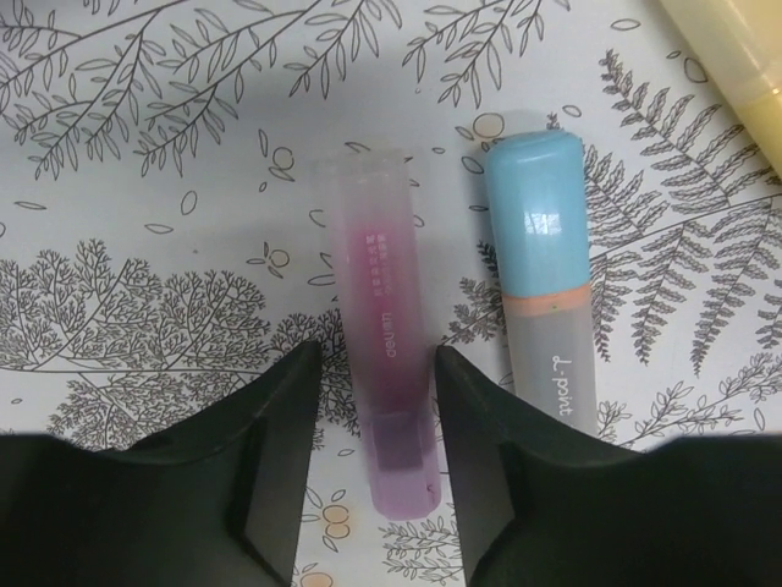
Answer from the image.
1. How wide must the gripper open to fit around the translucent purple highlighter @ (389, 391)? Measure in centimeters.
2.2
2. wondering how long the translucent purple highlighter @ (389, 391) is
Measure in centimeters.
11.6
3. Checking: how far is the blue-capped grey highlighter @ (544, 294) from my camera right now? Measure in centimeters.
12.6
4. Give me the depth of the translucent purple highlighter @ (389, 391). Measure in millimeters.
141
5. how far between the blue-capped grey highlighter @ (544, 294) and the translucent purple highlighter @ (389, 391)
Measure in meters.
0.052
